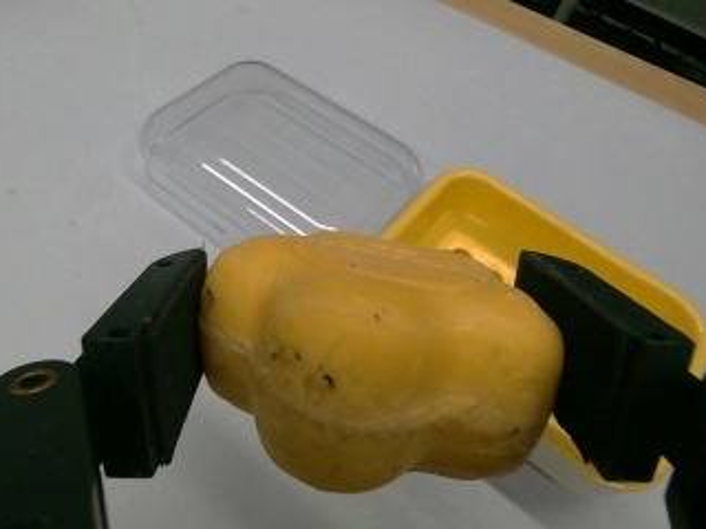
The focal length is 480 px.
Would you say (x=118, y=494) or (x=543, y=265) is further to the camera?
(x=118, y=494)

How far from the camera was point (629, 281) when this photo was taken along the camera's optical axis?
212 millimetres

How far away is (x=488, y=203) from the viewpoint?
0.230 meters

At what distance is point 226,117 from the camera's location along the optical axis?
270 millimetres

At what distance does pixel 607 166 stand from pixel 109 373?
314mm

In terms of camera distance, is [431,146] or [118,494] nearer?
[118,494]

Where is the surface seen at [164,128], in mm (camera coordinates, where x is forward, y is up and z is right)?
(257, 75, -104)

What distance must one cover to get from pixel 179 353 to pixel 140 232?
162 millimetres

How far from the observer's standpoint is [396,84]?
1.025 feet

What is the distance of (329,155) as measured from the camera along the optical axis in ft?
0.879

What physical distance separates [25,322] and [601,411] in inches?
8.09

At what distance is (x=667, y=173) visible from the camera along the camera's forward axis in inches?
12.22

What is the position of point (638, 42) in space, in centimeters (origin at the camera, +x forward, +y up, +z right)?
(162.4, 72.3, 92.8)

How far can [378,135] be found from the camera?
0.283 metres

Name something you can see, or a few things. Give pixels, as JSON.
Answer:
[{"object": "yellow soap bar", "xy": [378, 360]}, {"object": "yellow dish", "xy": [627, 289]}]

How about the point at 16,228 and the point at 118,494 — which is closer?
the point at 118,494

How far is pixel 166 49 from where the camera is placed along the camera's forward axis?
11.59 inches

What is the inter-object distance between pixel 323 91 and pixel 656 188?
0.690 feet
